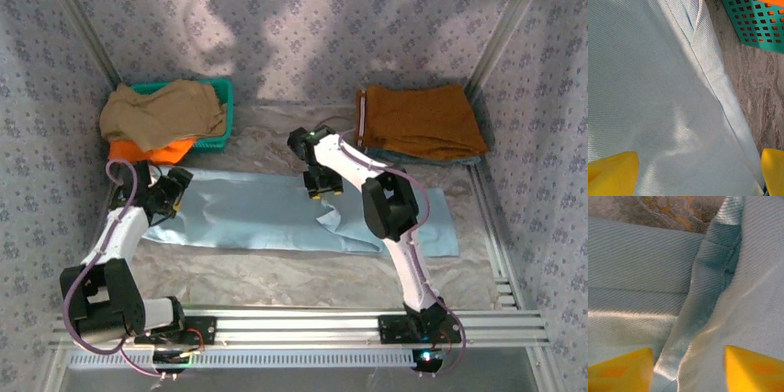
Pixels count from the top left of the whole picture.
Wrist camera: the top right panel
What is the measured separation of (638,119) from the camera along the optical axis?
145 millimetres

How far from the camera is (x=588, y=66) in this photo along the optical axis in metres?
0.113

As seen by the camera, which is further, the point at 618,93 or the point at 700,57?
the point at 700,57

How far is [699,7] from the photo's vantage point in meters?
0.128

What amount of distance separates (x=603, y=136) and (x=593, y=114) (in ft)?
0.060

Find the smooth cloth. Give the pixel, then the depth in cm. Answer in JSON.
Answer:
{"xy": [645, 81], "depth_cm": 14.3}

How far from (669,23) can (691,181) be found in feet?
0.628

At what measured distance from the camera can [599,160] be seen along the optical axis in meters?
0.081

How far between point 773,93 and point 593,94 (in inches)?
15.58

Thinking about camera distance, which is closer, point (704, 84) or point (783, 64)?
point (704, 84)

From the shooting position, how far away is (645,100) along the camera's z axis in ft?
0.480

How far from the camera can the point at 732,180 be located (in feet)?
0.958

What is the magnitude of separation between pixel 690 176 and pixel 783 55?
0.378m

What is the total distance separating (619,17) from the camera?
0.120m

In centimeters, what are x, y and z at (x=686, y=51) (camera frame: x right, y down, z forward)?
(0.1, -4.7, 16.4)

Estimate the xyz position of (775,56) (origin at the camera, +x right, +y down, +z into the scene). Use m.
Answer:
(0.213, -0.099, 0.367)

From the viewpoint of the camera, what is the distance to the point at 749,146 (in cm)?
29.7

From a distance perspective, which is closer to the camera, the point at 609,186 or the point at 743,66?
the point at 609,186
